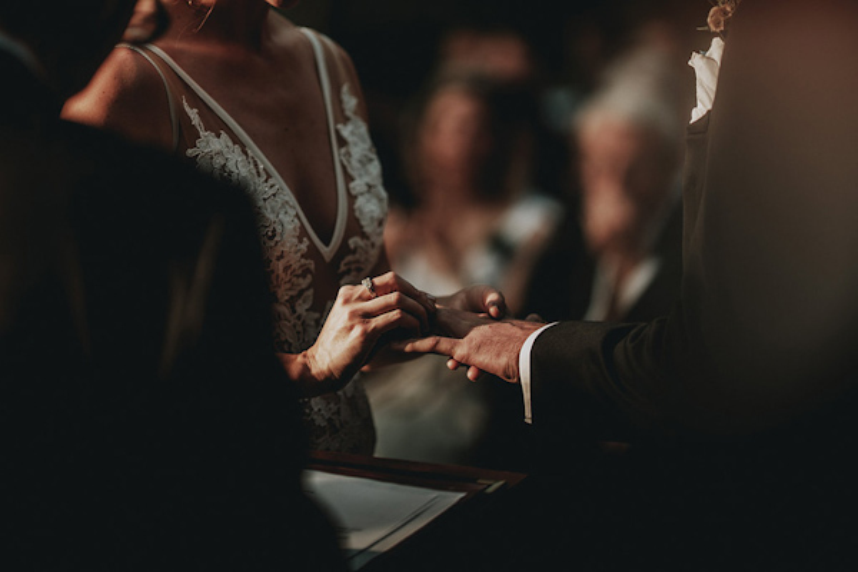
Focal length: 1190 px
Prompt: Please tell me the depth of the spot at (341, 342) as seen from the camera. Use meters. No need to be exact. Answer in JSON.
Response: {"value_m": 1.23}

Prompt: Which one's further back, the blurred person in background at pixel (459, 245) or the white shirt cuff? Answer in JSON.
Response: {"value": "blurred person in background"}

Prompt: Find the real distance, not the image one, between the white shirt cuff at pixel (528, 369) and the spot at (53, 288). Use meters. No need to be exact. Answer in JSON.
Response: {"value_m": 0.54}

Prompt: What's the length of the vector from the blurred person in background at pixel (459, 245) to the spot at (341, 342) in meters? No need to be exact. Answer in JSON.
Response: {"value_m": 0.97}

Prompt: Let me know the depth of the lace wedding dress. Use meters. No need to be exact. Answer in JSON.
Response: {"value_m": 1.31}

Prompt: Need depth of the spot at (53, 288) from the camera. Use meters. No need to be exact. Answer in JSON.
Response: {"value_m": 0.79}

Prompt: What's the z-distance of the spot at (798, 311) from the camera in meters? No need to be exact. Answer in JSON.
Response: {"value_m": 1.02}

